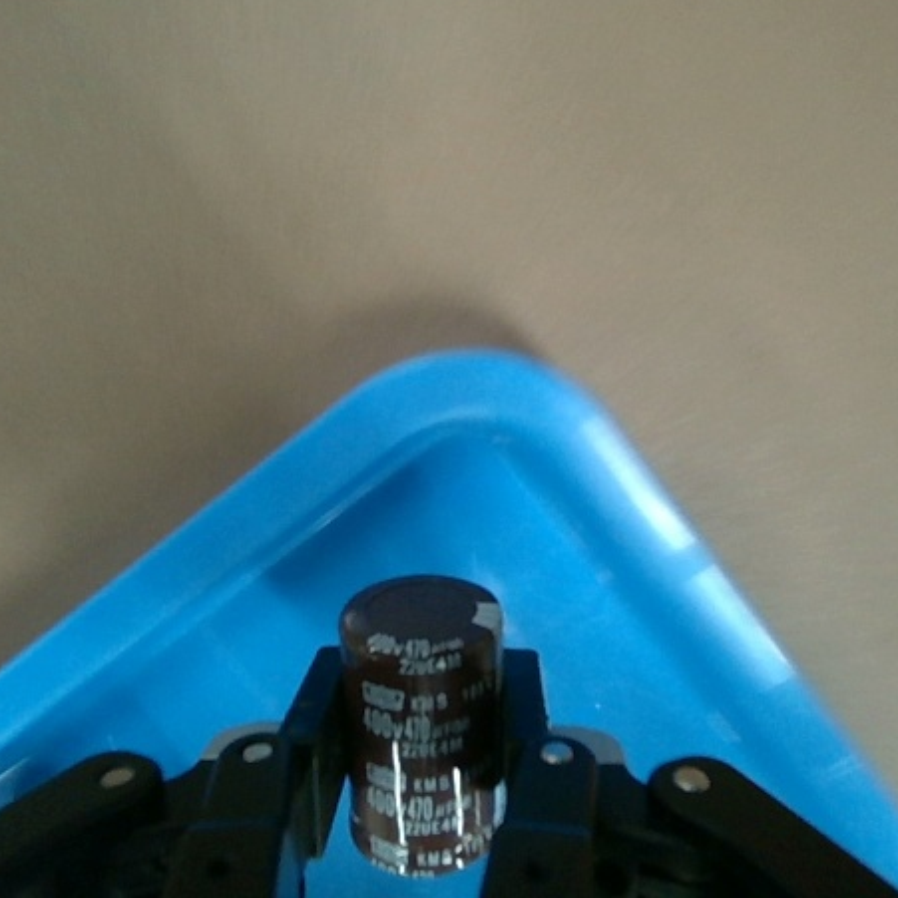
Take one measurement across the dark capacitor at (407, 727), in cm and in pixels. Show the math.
Physical size ≈ 2.7 cm
Edge pixels: (349, 730), (501, 723)
Size in the image = √((501 - 349)² + (730 - 723)²) = 152 px
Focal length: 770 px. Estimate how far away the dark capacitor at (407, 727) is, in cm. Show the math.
Distance from the camera = focal length × physical size / size in the image = 770 × 2.7 / 152 = 13.7 cm
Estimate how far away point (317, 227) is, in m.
0.174
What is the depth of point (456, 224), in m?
0.175
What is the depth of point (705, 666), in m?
0.183
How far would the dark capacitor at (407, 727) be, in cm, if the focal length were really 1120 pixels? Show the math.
Distance from the camera = focal length × physical size / size in the image = 1120 × 2.7 / 152 = 19.9 cm
